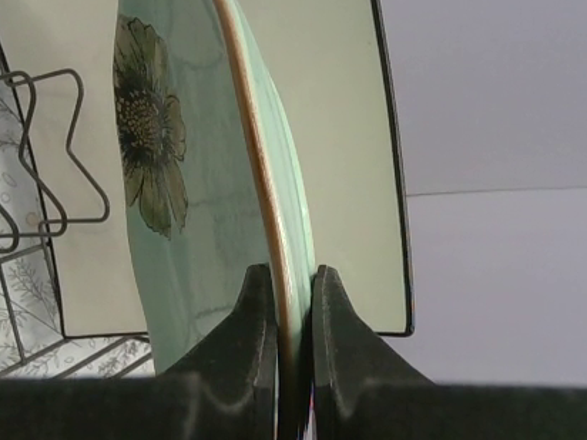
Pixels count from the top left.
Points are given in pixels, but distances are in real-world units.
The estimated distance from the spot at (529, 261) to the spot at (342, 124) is 41 cm.
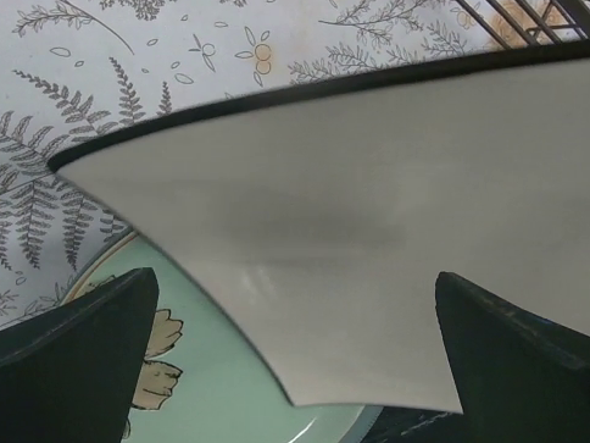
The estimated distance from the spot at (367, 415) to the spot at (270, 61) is 22 cm.
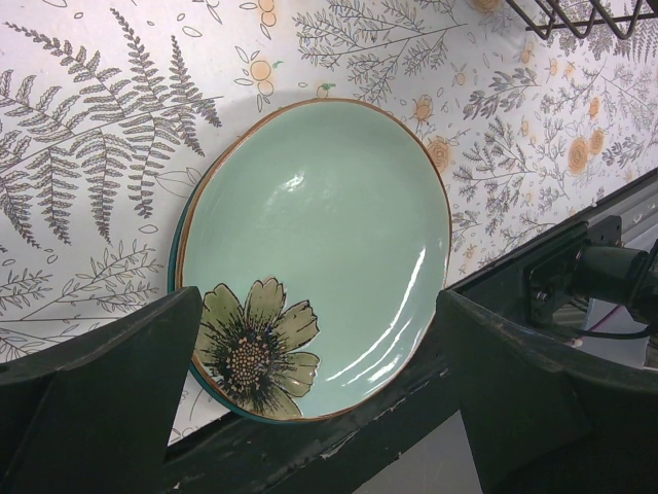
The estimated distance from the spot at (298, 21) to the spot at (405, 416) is 32 cm.
